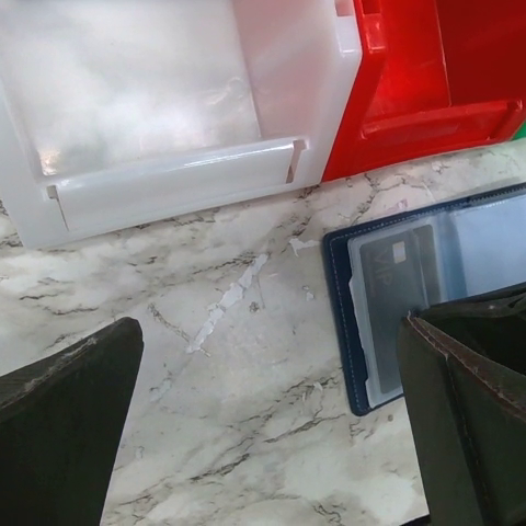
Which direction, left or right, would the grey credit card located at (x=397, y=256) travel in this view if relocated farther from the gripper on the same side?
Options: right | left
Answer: right
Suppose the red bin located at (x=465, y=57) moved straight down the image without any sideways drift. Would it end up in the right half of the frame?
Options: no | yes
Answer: yes
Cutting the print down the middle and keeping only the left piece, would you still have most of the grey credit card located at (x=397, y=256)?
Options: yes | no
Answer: no
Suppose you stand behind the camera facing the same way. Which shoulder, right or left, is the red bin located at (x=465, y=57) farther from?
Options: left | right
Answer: left
